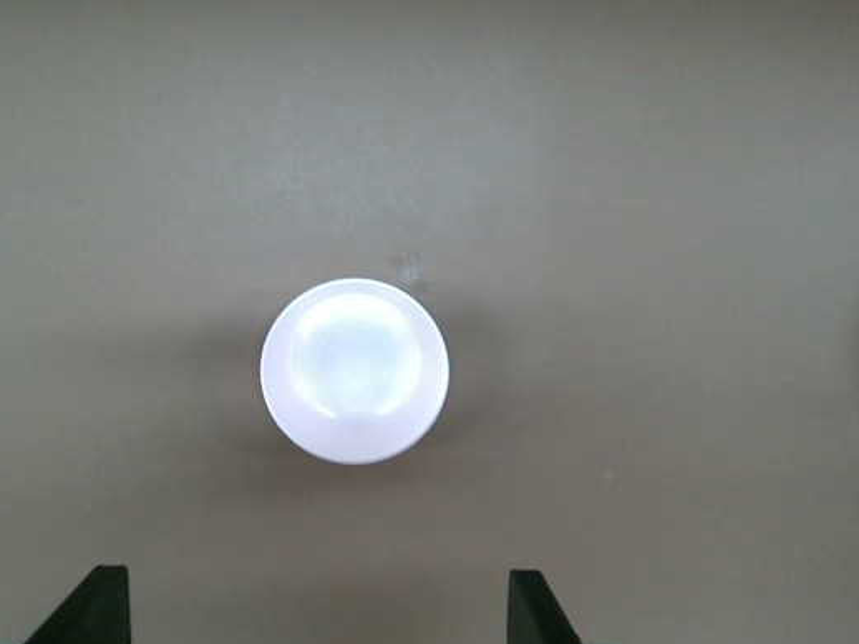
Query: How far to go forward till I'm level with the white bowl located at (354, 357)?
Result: 29.5 cm
